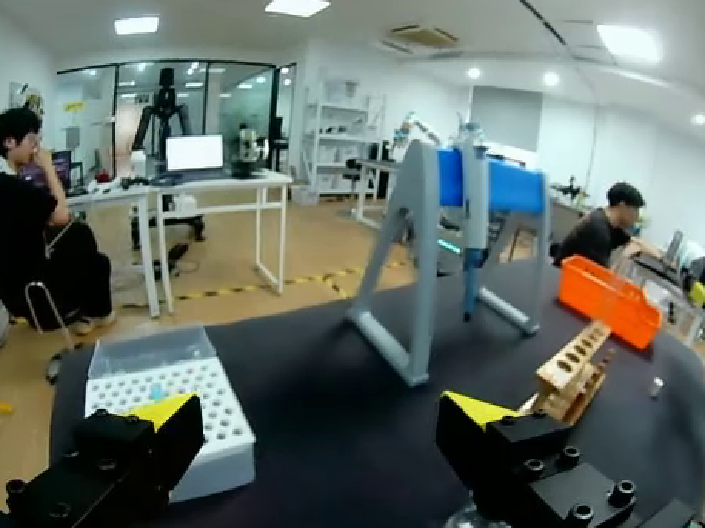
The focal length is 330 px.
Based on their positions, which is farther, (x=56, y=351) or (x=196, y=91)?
(x=196, y=91)

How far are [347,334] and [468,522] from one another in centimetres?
30.0

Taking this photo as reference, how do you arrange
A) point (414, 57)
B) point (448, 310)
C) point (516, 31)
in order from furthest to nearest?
point (414, 57) → point (516, 31) → point (448, 310)

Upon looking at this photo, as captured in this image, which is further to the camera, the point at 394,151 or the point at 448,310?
the point at 394,151

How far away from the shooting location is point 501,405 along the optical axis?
347mm

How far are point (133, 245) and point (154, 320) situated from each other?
142.6 centimetres

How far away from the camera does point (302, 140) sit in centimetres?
469.1

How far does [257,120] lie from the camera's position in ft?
17.654

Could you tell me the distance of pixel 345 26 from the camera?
3.563 metres

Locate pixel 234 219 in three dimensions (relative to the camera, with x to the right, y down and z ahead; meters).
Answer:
(-1.302, -0.508, 3.460)

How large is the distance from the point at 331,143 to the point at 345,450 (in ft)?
15.939

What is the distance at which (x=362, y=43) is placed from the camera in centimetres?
426.0

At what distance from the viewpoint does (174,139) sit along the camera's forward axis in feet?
5.333

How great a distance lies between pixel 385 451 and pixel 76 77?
20.422 ft

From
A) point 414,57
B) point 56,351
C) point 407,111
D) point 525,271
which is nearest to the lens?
point 525,271

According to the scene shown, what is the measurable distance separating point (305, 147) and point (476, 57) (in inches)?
113.95

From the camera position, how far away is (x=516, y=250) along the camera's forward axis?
3715mm

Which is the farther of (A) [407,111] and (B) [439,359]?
(A) [407,111]

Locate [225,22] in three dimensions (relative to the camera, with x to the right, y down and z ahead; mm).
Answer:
(-1608, -3346, 3310)

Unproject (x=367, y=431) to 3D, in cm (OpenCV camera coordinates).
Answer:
(1.8, 16.8, 29.8)

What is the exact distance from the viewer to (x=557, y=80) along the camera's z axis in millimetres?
3544

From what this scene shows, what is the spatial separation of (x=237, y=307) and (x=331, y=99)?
12.401ft

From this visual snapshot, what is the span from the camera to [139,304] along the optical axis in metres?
1.699
